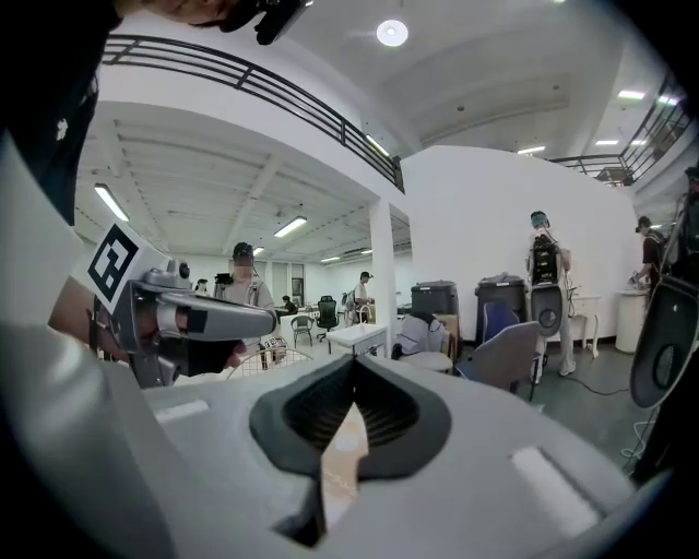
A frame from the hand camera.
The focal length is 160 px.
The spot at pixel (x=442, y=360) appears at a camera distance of 112 centimetres.
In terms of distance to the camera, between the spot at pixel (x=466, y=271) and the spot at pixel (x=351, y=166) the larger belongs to the spot at pixel (x=466, y=271).
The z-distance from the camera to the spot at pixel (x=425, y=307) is 194 centimetres.
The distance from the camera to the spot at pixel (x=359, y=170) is 194 centimetres.
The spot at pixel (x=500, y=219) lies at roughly 186 centimetres from the camera.
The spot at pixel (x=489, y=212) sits 196 centimetres from the camera.
